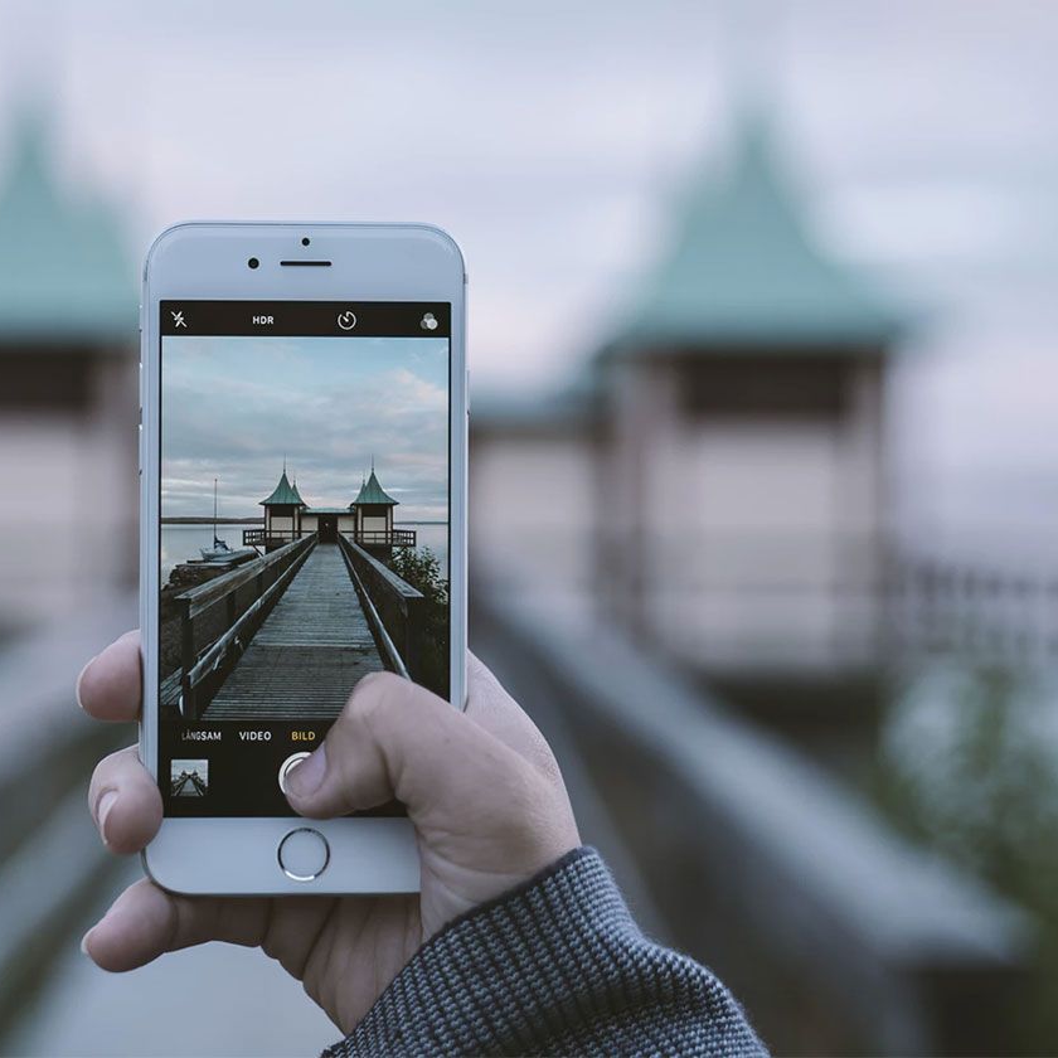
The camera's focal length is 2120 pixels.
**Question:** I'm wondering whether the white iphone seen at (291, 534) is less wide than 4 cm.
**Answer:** no

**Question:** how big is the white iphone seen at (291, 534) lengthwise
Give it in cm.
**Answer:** It measures roughly 13.6 cm.

